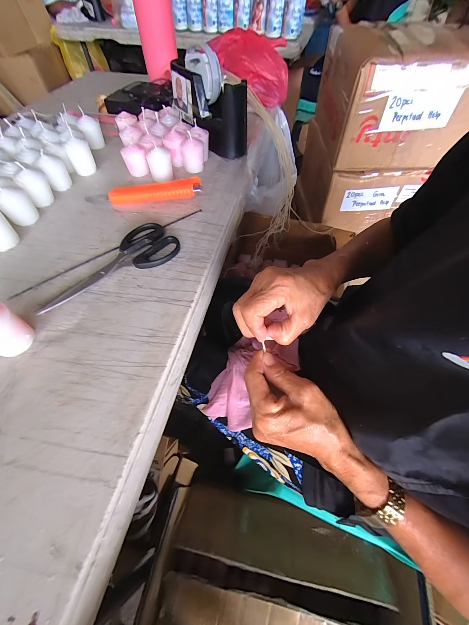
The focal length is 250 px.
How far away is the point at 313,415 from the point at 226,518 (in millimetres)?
495

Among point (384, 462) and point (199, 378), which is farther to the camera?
point (199, 378)

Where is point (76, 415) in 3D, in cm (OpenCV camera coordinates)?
(-13.4, 8.7, 21.2)

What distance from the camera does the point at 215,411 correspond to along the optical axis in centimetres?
34.3

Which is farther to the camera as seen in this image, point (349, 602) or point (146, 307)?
point (349, 602)

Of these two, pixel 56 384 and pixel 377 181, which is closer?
pixel 56 384

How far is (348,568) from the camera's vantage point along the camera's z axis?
494mm

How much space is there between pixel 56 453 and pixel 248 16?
163.4cm

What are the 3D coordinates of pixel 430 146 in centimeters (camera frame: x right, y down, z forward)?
(47.7, -40.3, 60.8)

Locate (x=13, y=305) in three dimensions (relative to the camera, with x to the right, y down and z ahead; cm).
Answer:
(-24.3, -0.8, 27.5)

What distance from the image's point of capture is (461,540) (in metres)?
0.195

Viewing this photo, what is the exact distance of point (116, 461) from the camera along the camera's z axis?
0.194 metres

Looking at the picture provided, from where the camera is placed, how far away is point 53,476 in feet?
0.614

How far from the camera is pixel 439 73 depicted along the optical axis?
508mm

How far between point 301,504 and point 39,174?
63.1 cm

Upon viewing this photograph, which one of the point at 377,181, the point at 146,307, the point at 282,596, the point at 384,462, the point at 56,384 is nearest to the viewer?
the point at 384,462

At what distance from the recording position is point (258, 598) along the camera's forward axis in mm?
464

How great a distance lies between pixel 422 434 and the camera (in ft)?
0.547

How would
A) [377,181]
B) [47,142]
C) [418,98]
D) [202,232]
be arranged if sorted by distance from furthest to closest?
[377,181] > [418,98] > [47,142] > [202,232]

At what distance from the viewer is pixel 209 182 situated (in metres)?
0.423

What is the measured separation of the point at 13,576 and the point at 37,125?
0.611m

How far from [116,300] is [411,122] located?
74.1cm

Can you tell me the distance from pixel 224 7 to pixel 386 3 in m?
0.664
